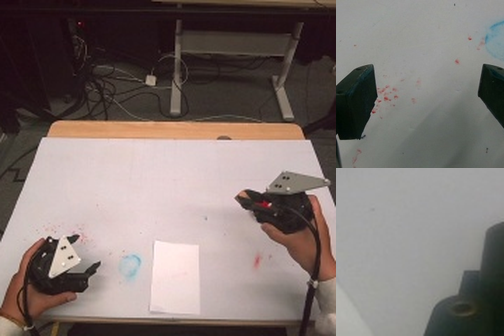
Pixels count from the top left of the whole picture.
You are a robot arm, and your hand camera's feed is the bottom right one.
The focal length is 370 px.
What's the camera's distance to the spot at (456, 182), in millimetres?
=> About 321 mm.
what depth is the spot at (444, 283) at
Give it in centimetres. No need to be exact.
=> About 26 cm.
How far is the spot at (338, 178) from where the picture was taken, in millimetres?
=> About 335 mm.
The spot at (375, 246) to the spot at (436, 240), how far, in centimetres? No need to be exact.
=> About 4 cm.
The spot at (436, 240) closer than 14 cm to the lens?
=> No.
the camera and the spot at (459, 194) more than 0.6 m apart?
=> No.
